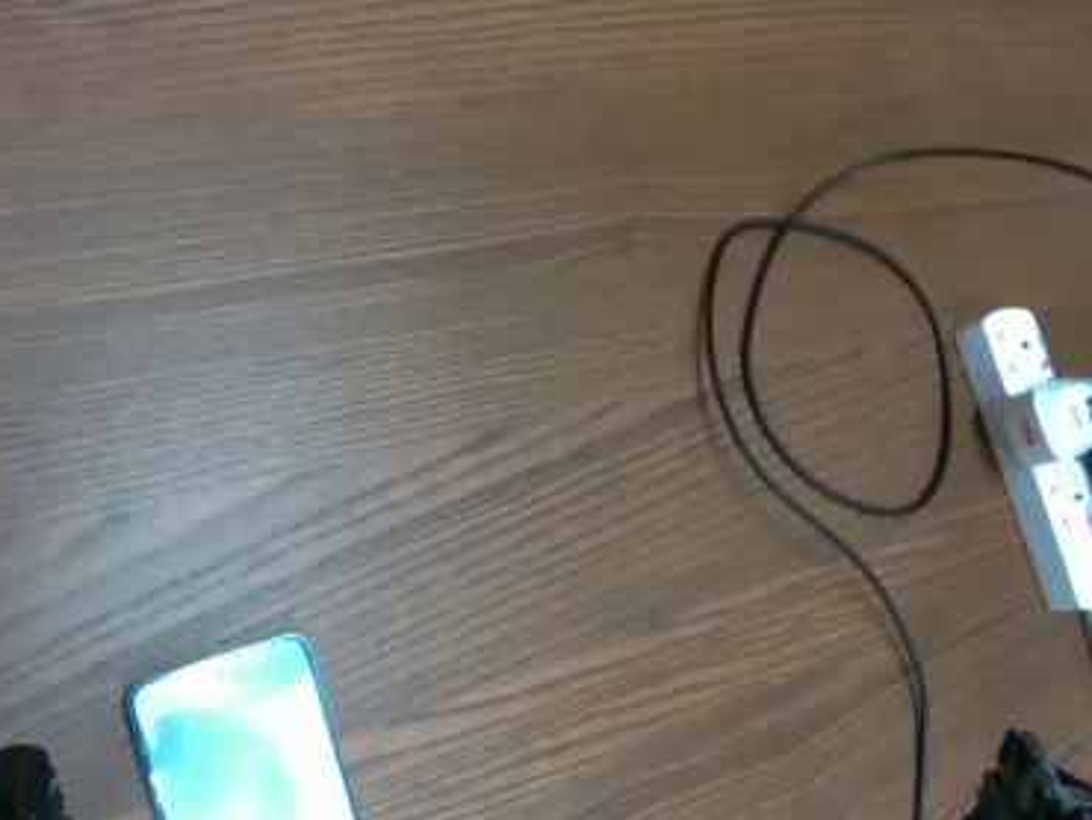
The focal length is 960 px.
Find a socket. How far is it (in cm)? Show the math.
Position in the image: (999, 343)
Endpoints: (990, 313), (1091, 605)
Apparent size = √((1091 - 990)² + (605 - 313)²) = 309 px
True size ≈ 20.7 cm
Depth = focal length · true size / apparent size = 960 · 20.7 / 309 = 64.3 cm
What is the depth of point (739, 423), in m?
0.559
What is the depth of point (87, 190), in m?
0.419
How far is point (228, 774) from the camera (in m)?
0.392
